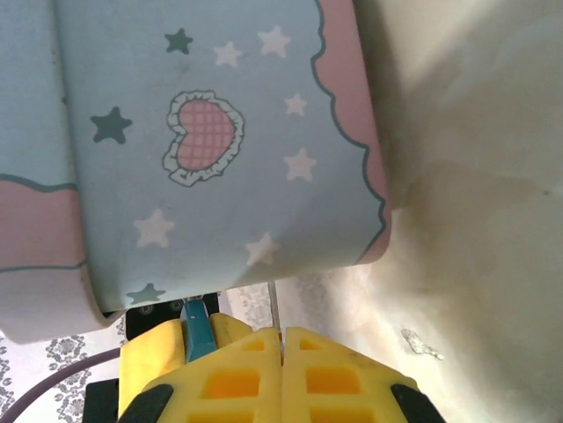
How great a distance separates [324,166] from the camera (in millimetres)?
73

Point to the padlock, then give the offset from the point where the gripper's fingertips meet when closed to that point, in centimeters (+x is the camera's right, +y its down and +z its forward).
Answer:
[195, 328], offset (-3.0, 0.4, 2.7)

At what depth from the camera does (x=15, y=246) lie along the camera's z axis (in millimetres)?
60

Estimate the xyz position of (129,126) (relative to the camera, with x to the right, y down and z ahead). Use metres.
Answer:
(-0.029, -0.017, 0.066)

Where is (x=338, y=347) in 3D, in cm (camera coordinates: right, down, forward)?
(1.3, 3.0, 7.8)

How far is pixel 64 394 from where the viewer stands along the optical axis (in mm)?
675

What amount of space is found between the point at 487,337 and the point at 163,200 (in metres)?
0.074

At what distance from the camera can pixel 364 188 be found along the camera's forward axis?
0.075 m

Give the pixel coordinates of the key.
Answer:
[274,304]

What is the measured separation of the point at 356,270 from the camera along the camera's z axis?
12.8 centimetres

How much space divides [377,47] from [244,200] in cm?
5.2

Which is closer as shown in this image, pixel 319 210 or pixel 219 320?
pixel 319 210

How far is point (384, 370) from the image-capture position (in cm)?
6.9

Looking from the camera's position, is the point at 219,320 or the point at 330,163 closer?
the point at 330,163

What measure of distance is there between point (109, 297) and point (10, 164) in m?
0.030

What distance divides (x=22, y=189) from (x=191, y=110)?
0.033 meters

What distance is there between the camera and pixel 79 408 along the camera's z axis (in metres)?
0.676

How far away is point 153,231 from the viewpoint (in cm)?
6.6
